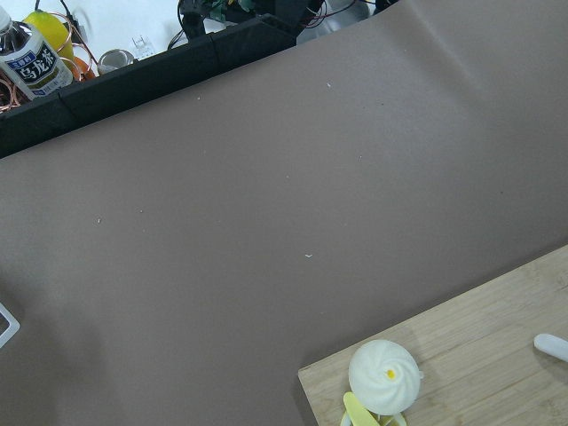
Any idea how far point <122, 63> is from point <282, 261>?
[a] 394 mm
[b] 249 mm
[a]
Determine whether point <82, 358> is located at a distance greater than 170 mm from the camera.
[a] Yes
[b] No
[a]
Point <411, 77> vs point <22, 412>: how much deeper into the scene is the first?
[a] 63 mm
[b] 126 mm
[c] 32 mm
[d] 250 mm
[b]
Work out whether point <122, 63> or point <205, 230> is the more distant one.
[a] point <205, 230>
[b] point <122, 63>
[b]
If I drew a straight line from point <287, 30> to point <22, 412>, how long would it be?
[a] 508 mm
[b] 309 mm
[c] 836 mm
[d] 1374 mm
[a]
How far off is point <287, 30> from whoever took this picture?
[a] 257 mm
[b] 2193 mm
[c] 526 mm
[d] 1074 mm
[c]
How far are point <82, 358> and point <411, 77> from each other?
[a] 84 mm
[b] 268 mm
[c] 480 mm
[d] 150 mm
[c]
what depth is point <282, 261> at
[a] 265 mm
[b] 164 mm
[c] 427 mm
[c]
